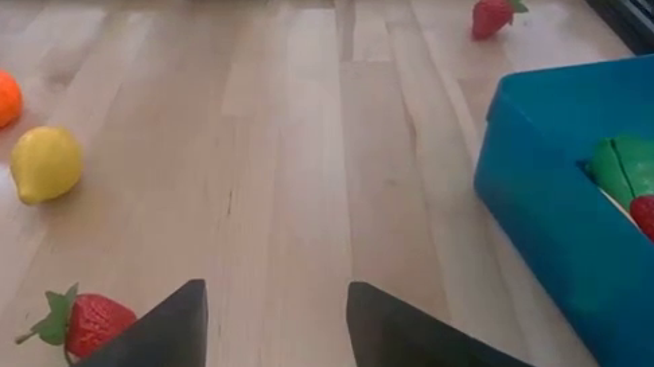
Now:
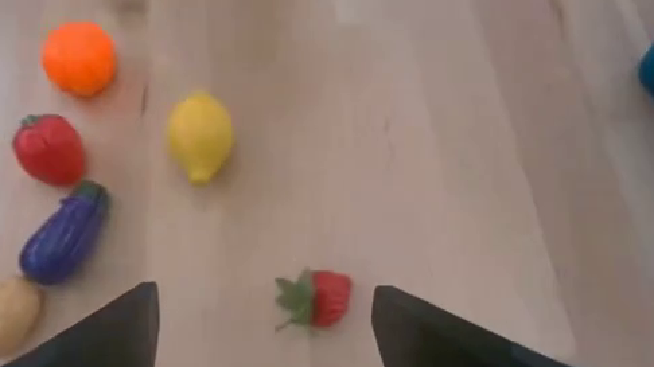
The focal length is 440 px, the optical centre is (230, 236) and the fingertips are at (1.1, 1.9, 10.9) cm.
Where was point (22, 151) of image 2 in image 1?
out of view
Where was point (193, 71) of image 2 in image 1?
[83, 129]
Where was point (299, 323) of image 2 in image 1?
[50, 342]
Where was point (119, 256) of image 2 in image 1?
out of view
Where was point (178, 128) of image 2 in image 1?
[22, 149]
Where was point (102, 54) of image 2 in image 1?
[1, 94]
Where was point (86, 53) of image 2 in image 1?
out of view
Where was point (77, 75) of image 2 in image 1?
out of view
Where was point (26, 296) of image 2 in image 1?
out of view
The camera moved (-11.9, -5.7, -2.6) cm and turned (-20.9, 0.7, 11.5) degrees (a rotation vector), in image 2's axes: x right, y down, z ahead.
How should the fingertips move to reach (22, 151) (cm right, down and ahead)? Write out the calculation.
In image 1: out of view, so can't triangulate
Estimated depth ≈ 27.5 cm
Right of the camera = (x − centre x) × depth / focal length = (22 − 230) × 27.5 / 440 = -13.0 cm
Down from the camera = (y − centre y) × depth / focal length = (151 − 236) × 27.5 / 440 = -5.3 cm
From the fingertips = (right, down, depth) − fingertips = (-13.0, -5.3, 27.5) − (1.1, 1.9, 10.9) = (-14.1, -7.2, 16.6) cm
Between the fingers? no
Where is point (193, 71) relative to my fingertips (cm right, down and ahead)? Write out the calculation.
In image 1: (83, 129)
Lens distortion: small
Corrected for the turn = (83, 129) rotated by (20.9, -0.7, -11.5) degrees = (13, -26)
Shift in x = 13 − 193 = -180 px
Pixels from centre = 13 − 230 = -217 px
Depth = (focal length × move right − pixels from centre × move ahead) / shift = (440 × (-11.9) − (-217) × (-2.6)) / (-180) = (-5236 − 564.2) / (-180) = -5800.2 / (-180) = 32.2 cm
Right of the camera = (x − centre x) × depth / focal length = (193 − 230) × 32.2 / 440 = -2.7 cm
Down from the camera = (y − centre y) × depth / focal length = (71 − 236) × 32.2 / 440 = -12.1 cm
From the fingertips = (right, down, depth) − fingertips = (-2.7, -12.1, 32.2) − (1.1, 1.9, 10.9) = (-3.8, -14.0, 21.3) cm
Between the fingers? no
